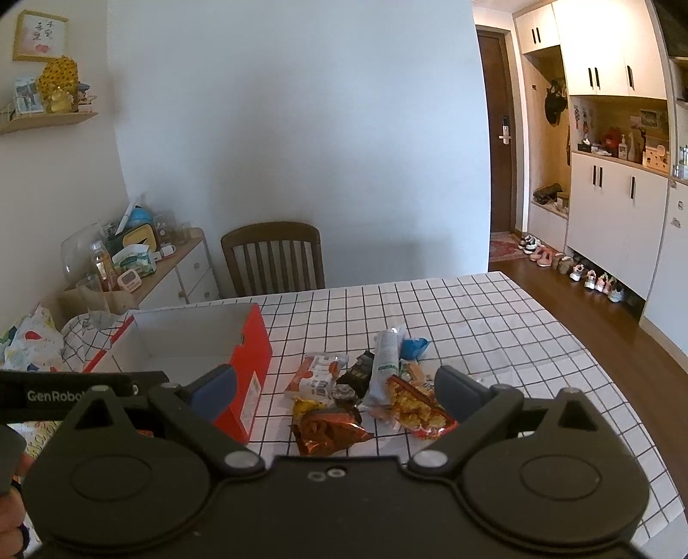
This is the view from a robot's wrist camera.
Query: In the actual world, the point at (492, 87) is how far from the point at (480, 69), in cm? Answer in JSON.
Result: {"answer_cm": 178.8}
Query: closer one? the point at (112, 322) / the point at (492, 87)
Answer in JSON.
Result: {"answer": "point at (112, 322)"}
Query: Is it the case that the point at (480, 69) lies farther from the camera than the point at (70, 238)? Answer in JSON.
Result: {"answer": true}
